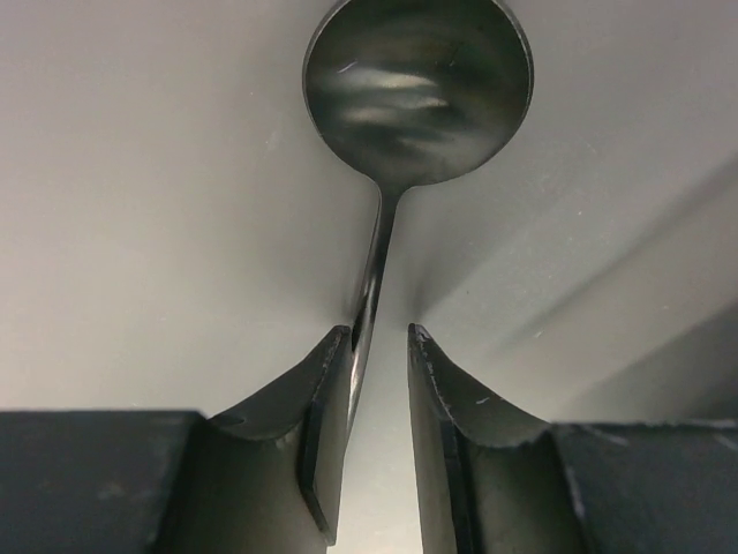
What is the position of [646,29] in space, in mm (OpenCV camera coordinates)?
(61, -56, 100)

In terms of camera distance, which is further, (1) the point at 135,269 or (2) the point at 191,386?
(2) the point at 191,386

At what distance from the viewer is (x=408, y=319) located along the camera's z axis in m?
0.151

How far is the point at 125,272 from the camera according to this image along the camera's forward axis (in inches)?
5.82

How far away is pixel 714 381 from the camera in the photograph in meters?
0.157

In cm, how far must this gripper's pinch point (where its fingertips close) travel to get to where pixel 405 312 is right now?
1.2

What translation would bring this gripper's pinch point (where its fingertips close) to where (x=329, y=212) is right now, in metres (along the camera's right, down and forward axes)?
(-0.014, -0.038, -0.018)

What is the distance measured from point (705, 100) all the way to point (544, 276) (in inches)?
2.32

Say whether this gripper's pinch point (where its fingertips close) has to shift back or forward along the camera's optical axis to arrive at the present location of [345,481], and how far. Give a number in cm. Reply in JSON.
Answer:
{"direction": "forward", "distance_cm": 5.9}

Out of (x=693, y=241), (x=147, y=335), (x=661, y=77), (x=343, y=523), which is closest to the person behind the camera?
(x=661, y=77)

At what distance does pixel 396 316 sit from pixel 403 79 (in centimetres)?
7.6

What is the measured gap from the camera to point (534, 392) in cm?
16.7

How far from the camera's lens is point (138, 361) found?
171mm

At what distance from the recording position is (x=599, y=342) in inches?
5.95

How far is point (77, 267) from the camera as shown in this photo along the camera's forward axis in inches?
5.82

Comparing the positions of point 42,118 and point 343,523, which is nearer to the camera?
point 42,118

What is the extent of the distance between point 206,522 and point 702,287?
15.3cm

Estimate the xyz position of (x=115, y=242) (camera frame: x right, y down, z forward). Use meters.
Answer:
(-0.082, -0.011, 0.142)

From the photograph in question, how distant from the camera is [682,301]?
5.51 inches

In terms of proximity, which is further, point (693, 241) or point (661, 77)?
point (693, 241)

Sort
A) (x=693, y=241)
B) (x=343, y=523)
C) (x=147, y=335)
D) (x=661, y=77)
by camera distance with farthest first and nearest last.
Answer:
(x=343, y=523) > (x=147, y=335) > (x=693, y=241) > (x=661, y=77)

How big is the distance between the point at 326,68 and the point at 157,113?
49 millimetres

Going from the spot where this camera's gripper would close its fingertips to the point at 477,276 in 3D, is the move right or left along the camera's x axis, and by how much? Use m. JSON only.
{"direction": "right", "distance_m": 0.031}

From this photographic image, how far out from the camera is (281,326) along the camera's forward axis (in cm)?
15.6

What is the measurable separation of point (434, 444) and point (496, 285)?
0.080 m

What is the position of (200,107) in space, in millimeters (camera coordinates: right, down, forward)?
(-46, -44, 116)
